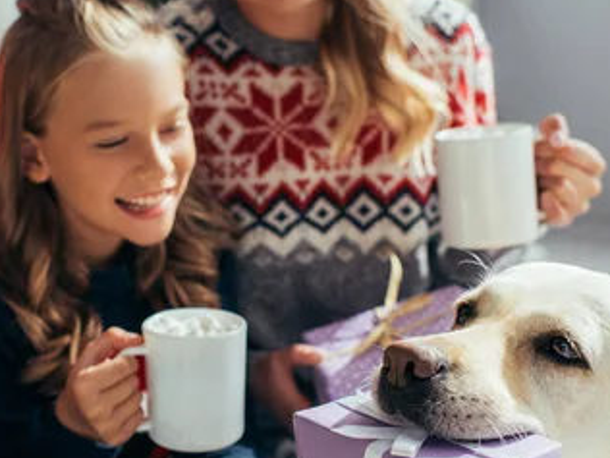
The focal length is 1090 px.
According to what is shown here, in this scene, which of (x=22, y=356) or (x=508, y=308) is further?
(x=22, y=356)

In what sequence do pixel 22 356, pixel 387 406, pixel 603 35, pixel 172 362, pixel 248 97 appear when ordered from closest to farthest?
1. pixel 387 406
2. pixel 172 362
3. pixel 22 356
4. pixel 248 97
5. pixel 603 35

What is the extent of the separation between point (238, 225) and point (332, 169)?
0.16 meters

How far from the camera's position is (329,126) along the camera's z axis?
1620mm

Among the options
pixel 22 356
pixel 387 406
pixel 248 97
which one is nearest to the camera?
pixel 387 406

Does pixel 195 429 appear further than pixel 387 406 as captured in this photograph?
Yes

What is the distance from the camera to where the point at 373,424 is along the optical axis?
0.91 m

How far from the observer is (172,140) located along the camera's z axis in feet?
4.65

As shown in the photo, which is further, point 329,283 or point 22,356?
point 329,283

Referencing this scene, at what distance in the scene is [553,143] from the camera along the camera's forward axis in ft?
5.05

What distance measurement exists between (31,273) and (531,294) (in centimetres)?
66

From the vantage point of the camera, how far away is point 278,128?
1.61m

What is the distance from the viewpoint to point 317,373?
1393 millimetres

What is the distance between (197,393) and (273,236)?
1.58 ft

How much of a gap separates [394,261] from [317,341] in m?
0.15

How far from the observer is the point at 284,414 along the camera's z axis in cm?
151

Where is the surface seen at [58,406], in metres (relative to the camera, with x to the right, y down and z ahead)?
(-0.29, 0.21, 1.25)

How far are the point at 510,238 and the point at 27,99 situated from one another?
657 millimetres

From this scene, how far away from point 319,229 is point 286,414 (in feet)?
0.92

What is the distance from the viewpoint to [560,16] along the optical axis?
4272 millimetres

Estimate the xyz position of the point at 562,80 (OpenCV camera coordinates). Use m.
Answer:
(0.98, -0.56, 4.29)

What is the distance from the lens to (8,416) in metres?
1.34

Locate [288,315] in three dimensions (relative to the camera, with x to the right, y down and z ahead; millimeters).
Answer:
(-24, 129, 1618)
